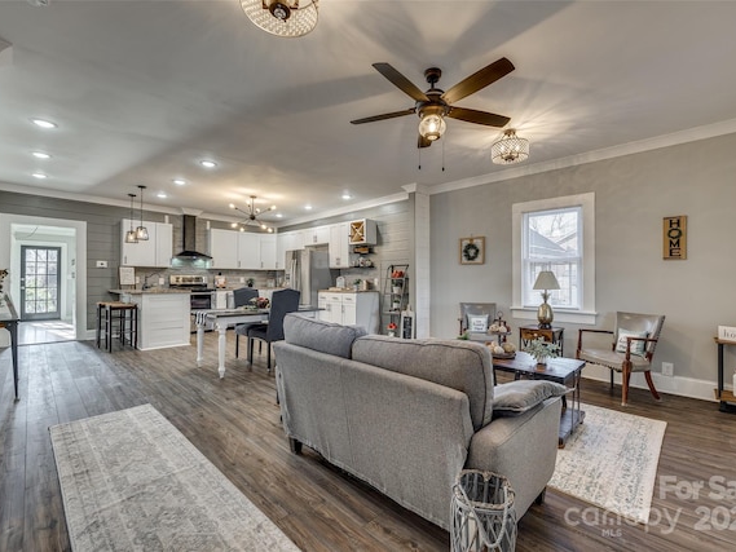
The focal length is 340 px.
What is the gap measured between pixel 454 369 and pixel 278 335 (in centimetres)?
313

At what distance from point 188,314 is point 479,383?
5885 mm

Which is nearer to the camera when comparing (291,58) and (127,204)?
(291,58)

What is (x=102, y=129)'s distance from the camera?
3.64 m

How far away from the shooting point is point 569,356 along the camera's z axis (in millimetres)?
4199

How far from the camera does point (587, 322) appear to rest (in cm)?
407

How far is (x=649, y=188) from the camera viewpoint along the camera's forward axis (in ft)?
12.0

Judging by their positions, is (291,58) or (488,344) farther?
(488,344)

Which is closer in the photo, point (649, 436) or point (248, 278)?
point (649, 436)

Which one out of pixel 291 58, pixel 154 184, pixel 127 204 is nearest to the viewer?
pixel 291 58

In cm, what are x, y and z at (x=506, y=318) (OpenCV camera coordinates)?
(197, 61, 477)

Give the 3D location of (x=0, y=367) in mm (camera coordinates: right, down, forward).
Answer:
(-4713, 1184, 4548)

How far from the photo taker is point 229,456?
2.34 m

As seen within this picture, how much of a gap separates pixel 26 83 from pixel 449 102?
10.9 feet

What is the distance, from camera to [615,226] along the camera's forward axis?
3881 mm

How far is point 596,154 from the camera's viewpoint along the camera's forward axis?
13.0 feet

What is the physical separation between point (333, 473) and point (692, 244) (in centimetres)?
409

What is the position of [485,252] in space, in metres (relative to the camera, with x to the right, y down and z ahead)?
(1.77, -0.34, 5.02)

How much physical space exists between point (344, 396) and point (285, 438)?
3.38 ft

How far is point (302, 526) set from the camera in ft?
5.51

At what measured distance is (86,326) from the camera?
6528 mm

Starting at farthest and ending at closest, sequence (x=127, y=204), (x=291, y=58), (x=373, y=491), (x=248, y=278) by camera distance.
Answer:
(x=248, y=278), (x=127, y=204), (x=291, y=58), (x=373, y=491)

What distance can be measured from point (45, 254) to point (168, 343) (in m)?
6.97
